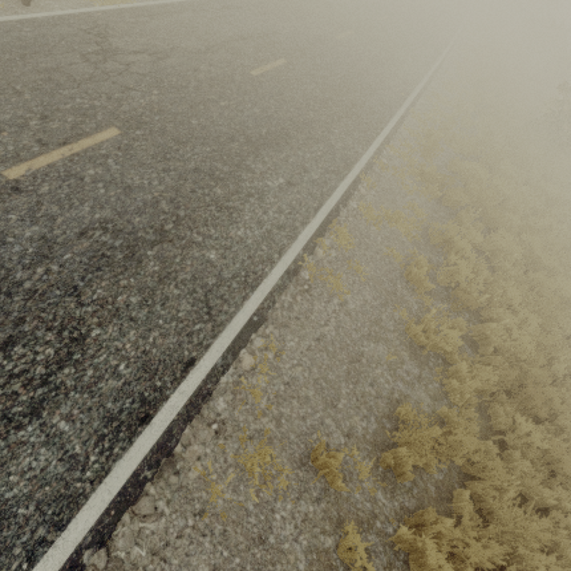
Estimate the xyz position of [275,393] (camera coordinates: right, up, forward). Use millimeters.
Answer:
(-159, -1377, 5525)

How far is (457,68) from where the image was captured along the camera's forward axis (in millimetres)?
23520

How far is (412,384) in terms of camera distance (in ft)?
22.8

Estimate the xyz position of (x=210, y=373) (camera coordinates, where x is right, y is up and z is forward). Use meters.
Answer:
(-0.94, -1.07, 5.14)

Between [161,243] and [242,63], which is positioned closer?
[161,243]

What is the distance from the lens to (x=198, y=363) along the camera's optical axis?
5.11 meters

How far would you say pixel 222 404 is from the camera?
16.7 feet

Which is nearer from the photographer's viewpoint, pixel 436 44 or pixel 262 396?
pixel 262 396

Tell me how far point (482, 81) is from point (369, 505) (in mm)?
22335

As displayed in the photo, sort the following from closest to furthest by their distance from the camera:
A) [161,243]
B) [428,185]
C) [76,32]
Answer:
[161,243], [76,32], [428,185]

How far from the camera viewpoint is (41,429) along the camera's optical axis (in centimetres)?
380

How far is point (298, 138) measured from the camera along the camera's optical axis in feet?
32.0

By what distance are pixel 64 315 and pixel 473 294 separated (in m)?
7.63

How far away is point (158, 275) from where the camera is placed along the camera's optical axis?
5515 mm

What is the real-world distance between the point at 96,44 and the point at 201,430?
8.15m

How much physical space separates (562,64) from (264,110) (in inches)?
1261

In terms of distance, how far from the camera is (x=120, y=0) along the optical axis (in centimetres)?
1042

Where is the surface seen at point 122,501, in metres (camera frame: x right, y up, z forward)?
(-1.54, -2.03, 3.91)

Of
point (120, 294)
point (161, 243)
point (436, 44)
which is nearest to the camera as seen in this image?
point (120, 294)

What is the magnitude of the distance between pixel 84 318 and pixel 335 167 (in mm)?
6921

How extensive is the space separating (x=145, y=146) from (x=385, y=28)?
18.8 meters

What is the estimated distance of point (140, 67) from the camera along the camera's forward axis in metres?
8.47

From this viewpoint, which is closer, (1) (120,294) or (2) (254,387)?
(1) (120,294)
